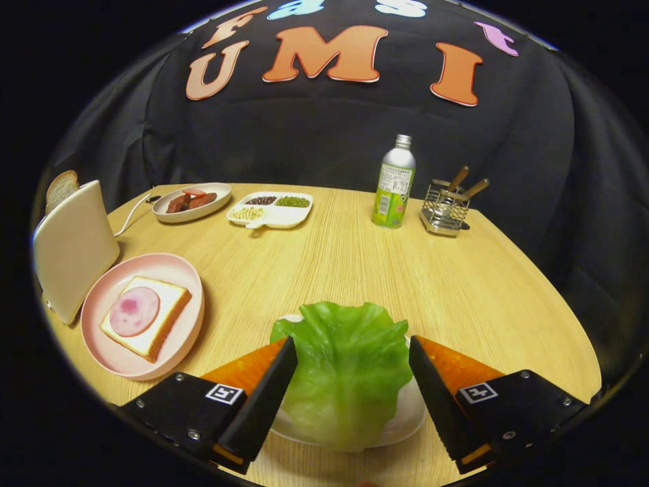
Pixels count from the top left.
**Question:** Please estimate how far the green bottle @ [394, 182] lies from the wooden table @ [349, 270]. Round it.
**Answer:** 8 in.

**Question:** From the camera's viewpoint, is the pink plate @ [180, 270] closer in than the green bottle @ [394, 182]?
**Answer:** Yes.

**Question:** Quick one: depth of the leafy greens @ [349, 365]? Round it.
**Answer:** 6 in.

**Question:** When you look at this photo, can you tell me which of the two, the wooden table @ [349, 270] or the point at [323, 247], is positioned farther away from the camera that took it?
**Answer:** The point at [323, 247].

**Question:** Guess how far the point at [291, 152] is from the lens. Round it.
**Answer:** 27 in.

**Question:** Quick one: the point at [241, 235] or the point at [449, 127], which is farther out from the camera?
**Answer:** The point at [449, 127].

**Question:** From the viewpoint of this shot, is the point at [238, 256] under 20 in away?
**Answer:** Yes.

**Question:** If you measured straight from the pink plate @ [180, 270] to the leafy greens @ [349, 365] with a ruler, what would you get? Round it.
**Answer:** 10 in.

